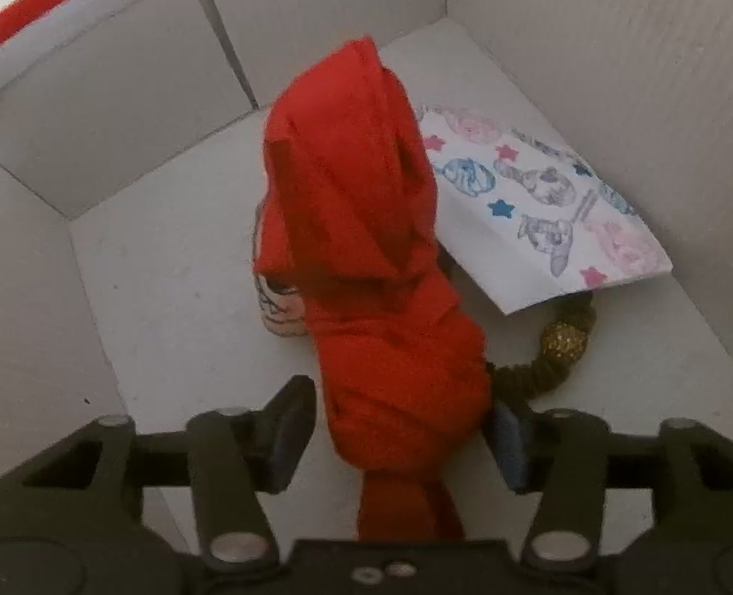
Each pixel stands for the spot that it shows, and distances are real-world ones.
how far apart the point at (574, 301) and the point at (294, 55)
About 0.148 metres, straight-line.
Compute the norm of the vector from the point at (424, 257) to the point at (679, 1).
My estimate is 0.098 metres.
What is the depth value of the point at (574, 301)?
The camera is 0.173 metres from the point at (574, 301).
The point at (296, 87): less than 0.3 metres from camera?
yes
Camera distance of the point at (424, 257)?
Estimated at 0.142 metres.
What's the distance from my viewpoint to the point at (294, 55)?
Looks like 0.211 metres.
Determine whether the point at (679, 1) or the point at (698, 213) is closer to the camera.
Going with the point at (679, 1).
Estimate depth: the point at (638, 63).
That's 0.139 metres.
